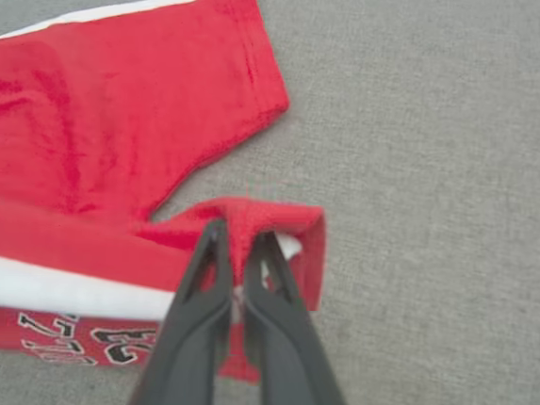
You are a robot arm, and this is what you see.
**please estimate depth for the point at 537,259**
217mm or so.

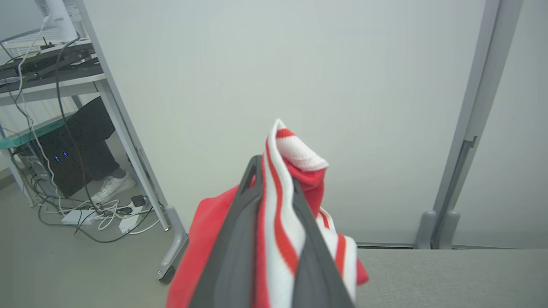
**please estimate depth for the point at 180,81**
618mm or so.

